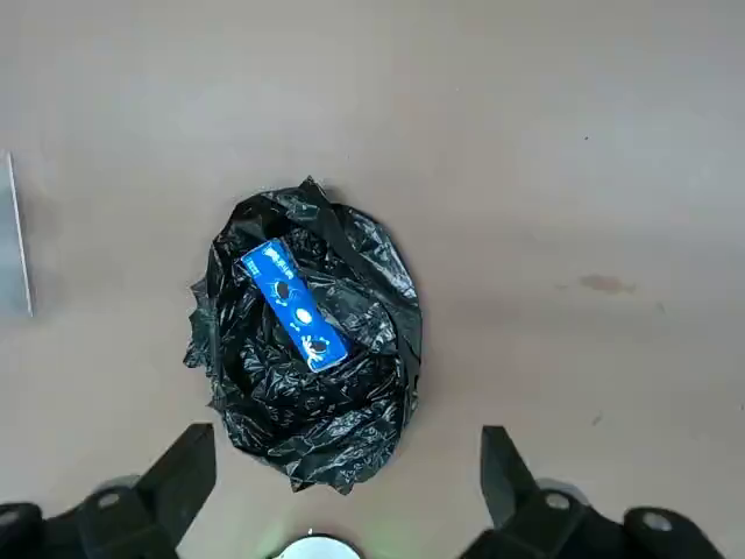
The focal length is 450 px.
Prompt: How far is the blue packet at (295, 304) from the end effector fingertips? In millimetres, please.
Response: Approximately 419 mm.

